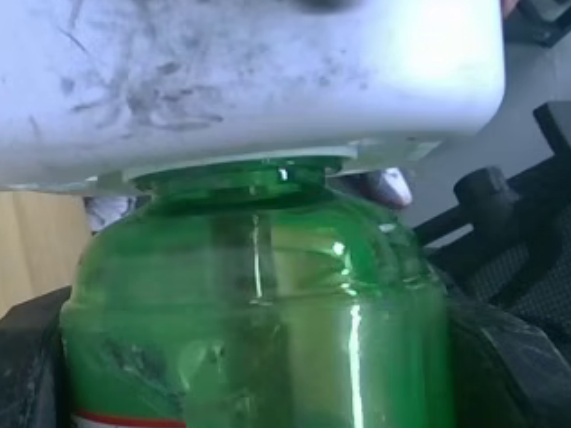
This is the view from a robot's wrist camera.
- the depth at the green liquid bottle near <255, 372>? No need to be exact.
- Approx. 0.07 meters
- If you measured straight from the spot at pixel <192, 139> to the spot at pixel <208, 363> with a ruler, what would you get? No need to be exact.
- Approx. 0.02 meters
- I need to know: is the spot at pixel <192, 139> over 0.04 meters from the camera?
- Yes
- Work out how far the spot at pixel <439, 403> is from the camera's viewpoint. No need to be exact.
- Approx. 0.08 meters
- what is distance of the spot at pixel <324, 136> to the camera
No need to be exact.
- Approx. 0.06 meters
- For this photo, is the spot at pixel <467, 214> or the spot at pixel <208, 363> closer to the camera?
- The spot at pixel <208, 363>
